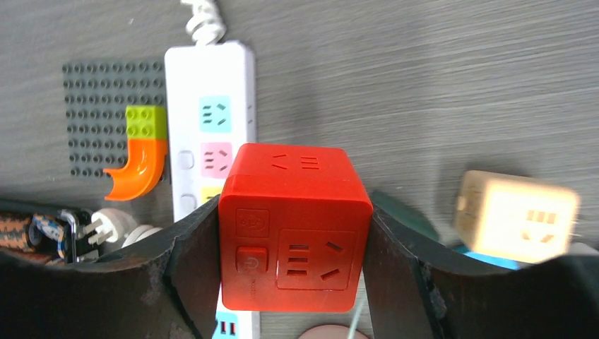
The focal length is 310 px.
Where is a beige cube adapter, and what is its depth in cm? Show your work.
Position in the image: (516, 211)
Edges: (507, 258), (522, 177)
Apparent span = sqrt((522 - 507)**2 + (258 - 177)**2) = 82 px
True span ~ 5.8 cm
Depth = focal length * true span / apparent span = 310 * 5.8 / 82 = 21.9 cm
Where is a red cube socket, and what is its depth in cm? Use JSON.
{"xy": [296, 206], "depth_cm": 11.5}
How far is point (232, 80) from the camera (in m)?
0.269
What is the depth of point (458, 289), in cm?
5.5
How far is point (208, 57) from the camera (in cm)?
27.1
